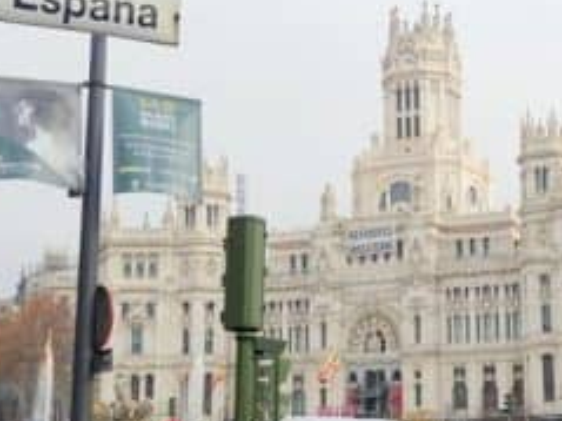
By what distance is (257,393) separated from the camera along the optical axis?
8.44m

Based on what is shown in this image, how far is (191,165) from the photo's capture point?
12153 millimetres

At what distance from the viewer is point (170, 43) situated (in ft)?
17.1

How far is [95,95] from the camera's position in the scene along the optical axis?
11980 mm

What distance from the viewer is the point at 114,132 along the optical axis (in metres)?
11.9

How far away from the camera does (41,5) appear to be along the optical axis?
499 cm

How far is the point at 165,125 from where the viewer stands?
473 inches

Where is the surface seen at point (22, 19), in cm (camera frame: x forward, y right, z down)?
(497, -101, -76)

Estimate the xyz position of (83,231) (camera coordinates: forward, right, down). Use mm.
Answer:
(11814, -1823, 190)

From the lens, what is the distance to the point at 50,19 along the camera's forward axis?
4997 mm

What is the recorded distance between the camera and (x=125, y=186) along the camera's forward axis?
38.8 feet
